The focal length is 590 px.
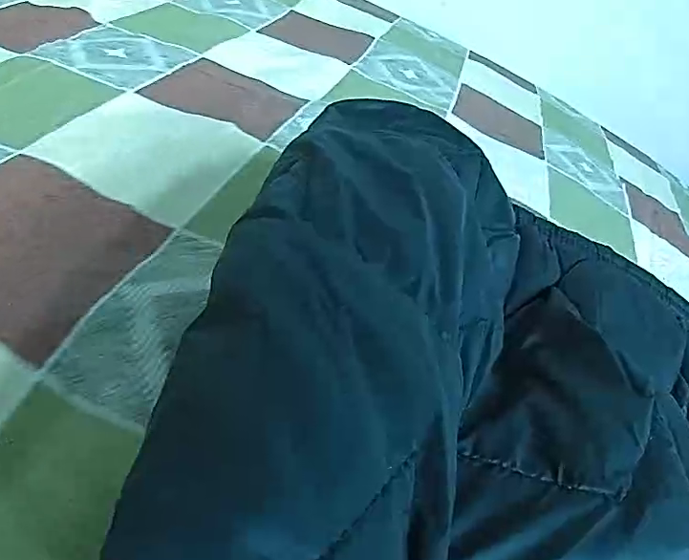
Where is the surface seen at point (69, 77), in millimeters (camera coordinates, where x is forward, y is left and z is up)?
(327, 168, 134)

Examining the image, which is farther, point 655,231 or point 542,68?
point 542,68

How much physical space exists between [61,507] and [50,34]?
366mm

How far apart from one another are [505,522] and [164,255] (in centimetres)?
17.0

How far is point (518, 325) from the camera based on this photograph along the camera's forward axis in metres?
0.220

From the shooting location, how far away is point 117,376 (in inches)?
7.26

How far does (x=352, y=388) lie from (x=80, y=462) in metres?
0.095

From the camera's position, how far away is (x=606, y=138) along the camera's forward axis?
65.0 centimetres

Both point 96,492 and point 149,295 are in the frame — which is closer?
point 96,492

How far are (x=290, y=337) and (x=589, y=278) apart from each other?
0.600 feet

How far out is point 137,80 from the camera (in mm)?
352

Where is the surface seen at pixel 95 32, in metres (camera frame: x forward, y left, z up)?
(0.395, 0.186, 0.198)

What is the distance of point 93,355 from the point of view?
0.613 ft

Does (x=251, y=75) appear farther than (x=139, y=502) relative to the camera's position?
Yes

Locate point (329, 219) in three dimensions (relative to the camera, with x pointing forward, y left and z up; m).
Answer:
(0.154, 0.004, 0.016)

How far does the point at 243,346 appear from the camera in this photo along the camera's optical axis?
11.3 centimetres

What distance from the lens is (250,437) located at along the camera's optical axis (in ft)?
0.318

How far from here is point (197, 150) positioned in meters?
0.310

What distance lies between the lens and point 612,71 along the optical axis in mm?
681

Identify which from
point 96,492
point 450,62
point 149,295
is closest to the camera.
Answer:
point 96,492

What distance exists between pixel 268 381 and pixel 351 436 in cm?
1.8

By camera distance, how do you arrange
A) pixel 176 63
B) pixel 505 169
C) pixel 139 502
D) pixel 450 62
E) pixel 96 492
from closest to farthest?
pixel 139 502
pixel 96 492
pixel 176 63
pixel 505 169
pixel 450 62

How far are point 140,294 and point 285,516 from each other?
15.0 cm
